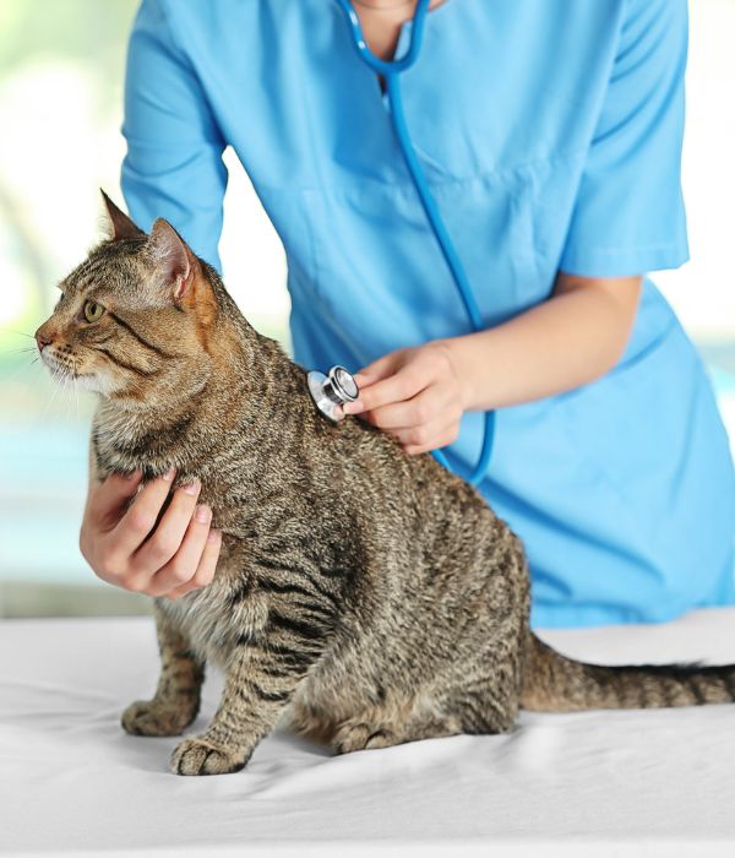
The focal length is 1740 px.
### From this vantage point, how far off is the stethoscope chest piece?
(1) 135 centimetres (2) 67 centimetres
1

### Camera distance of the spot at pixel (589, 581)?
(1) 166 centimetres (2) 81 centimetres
1

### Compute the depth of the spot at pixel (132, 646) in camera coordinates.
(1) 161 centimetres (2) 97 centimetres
1

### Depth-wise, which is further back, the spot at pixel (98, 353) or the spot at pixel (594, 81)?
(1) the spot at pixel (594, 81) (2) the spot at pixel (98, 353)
1

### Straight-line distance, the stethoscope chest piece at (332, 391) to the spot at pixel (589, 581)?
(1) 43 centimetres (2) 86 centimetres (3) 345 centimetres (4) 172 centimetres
1

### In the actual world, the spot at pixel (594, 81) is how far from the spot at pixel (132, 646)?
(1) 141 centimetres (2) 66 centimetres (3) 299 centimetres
2

